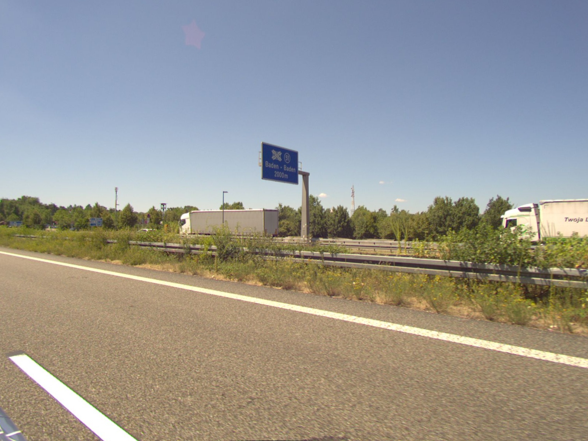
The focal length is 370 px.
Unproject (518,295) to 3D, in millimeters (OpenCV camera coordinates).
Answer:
(3556, 1161, 6034)

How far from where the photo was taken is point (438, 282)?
674 cm

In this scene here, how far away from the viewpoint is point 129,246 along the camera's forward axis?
15051mm

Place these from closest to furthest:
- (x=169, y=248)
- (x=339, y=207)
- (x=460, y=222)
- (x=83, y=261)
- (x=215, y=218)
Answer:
(x=169, y=248)
(x=83, y=261)
(x=460, y=222)
(x=215, y=218)
(x=339, y=207)

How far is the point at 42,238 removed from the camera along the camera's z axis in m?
22.3

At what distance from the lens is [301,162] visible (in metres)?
32.4

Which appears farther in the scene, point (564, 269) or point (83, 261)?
point (83, 261)

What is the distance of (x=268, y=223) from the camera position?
41.8m

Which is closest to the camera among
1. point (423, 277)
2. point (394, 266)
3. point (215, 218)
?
point (423, 277)

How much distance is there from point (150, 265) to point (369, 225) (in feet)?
130

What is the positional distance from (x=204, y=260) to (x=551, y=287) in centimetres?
916

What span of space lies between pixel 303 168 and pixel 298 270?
80.5 ft

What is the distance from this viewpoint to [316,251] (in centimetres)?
932

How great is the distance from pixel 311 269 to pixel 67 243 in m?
16.6

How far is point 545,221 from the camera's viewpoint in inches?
1156

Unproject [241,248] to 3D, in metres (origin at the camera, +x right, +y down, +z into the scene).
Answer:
(-1.55, 0.81, 10.82)

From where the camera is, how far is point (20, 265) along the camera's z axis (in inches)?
521

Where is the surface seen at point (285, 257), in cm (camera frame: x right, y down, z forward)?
(-23, 96, 978)

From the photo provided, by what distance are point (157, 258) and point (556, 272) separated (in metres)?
11.7

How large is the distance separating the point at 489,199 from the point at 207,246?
35841mm

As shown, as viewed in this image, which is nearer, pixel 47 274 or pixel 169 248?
pixel 47 274

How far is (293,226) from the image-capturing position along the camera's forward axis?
57.3m

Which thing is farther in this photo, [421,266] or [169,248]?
[169,248]
